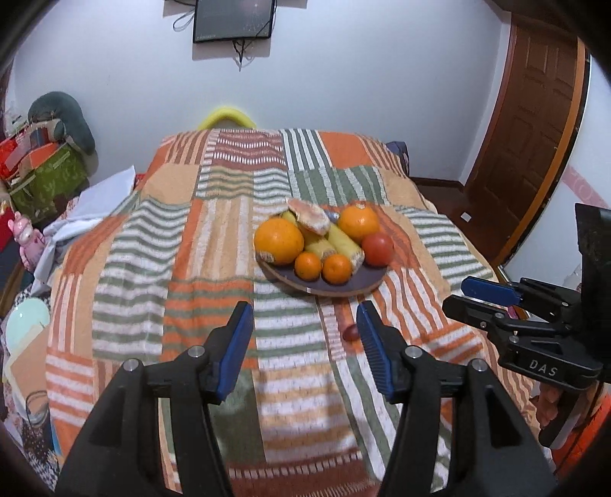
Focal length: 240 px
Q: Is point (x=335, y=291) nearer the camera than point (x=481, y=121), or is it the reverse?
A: point (x=335, y=291)
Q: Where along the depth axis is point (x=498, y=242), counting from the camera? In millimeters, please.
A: 1432
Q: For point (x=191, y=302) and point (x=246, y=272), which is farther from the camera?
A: point (x=246, y=272)
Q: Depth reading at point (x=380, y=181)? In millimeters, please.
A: 513
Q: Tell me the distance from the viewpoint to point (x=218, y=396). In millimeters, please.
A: 61
